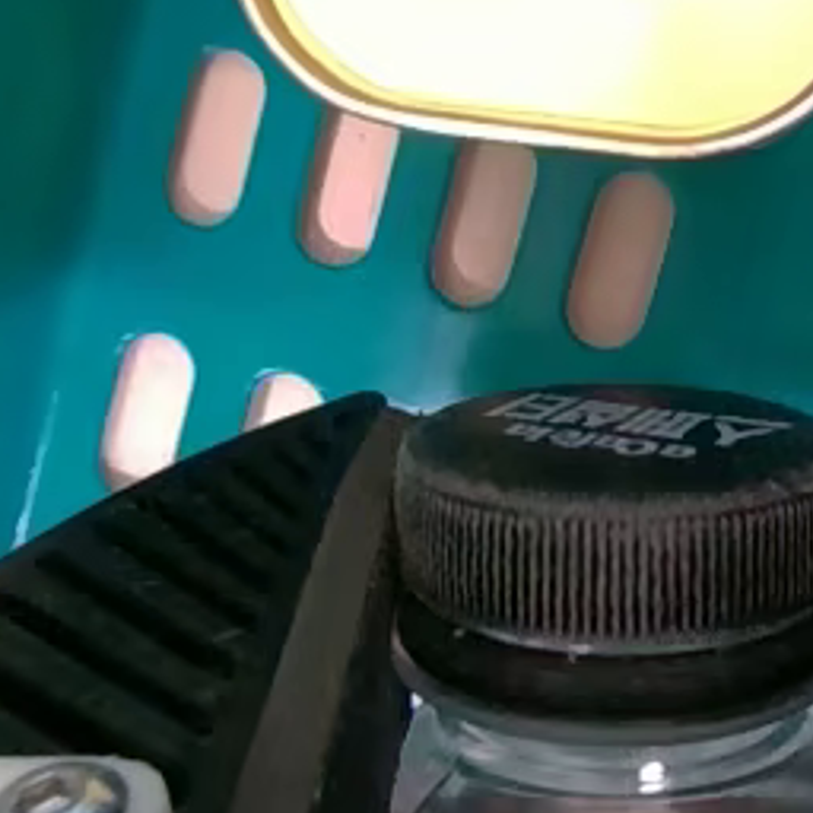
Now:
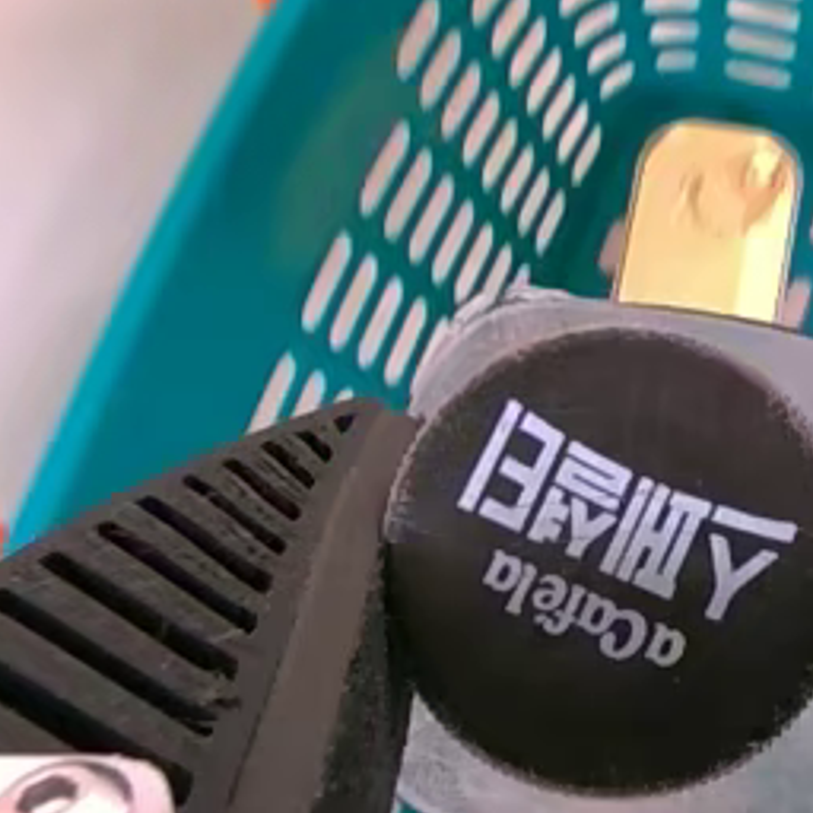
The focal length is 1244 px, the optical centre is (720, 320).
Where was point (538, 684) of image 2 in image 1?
moved
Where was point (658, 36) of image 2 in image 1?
out of view
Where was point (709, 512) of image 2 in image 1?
moved
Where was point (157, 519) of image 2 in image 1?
on the gripper
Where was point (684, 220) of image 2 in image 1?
out of view
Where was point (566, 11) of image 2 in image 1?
out of view
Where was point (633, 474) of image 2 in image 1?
moved
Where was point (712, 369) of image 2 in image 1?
moved
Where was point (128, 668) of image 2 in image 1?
on the gripper
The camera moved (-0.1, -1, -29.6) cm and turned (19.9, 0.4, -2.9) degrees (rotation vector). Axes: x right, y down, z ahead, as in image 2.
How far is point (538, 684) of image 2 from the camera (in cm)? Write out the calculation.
Match in image 1: it moved, so can't triangulate
Depth ~ 10.2 cm
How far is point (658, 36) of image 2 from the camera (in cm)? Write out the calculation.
Match in image 1: out of view, so can't triangulate
Depth ~ 43.7 cm
